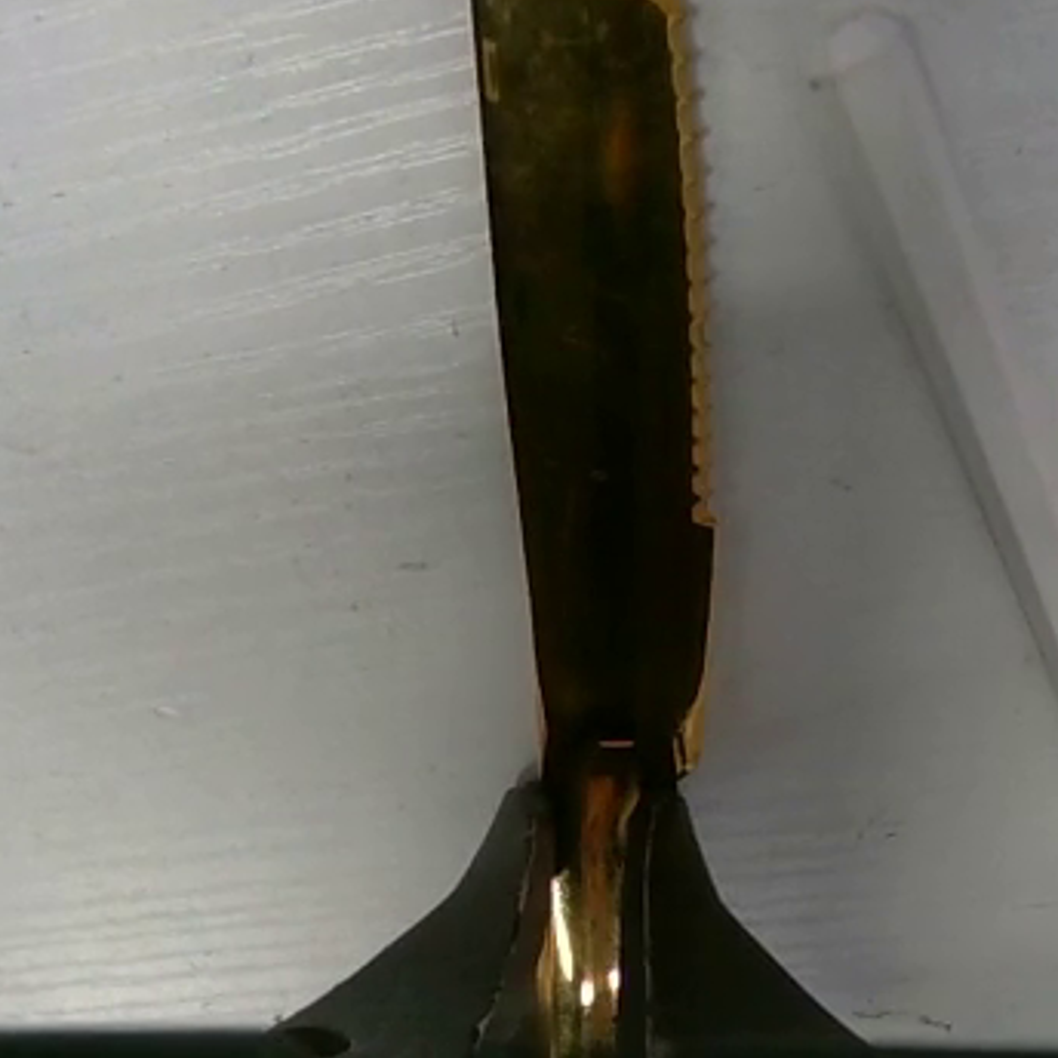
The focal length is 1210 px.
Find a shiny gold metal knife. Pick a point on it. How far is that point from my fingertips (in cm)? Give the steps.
Where the fingertips would meet: at (604, 823), depth ~ 14.9 cm
Shiny gold metal knife: at (582, 63), depth ~ 9.3 cm
Forward = object depth - fingertip depth = 9.3 - 14.9 = -5.6 cm
Right of the fingertips ~ 0.1 cm
Down from the fingertips ~ -6.5 cm
Straight-line distance = sqrt(forward**2 + right**2 + down**2) = sqrt((-5.6)**2 + 0.1**2 + (-6.5)**2) = 8.6 cm
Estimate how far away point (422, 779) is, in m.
0.145
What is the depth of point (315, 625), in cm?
13.1
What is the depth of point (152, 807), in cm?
14.8
